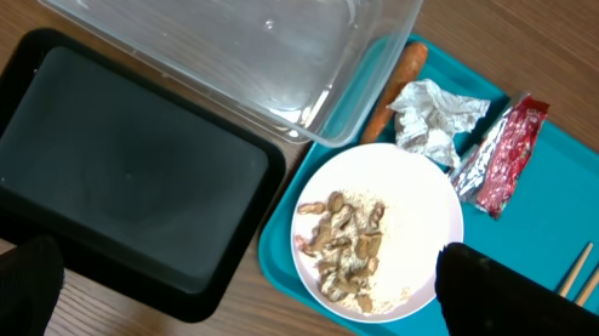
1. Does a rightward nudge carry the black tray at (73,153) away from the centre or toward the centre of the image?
toward the centre
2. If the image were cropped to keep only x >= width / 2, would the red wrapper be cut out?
no
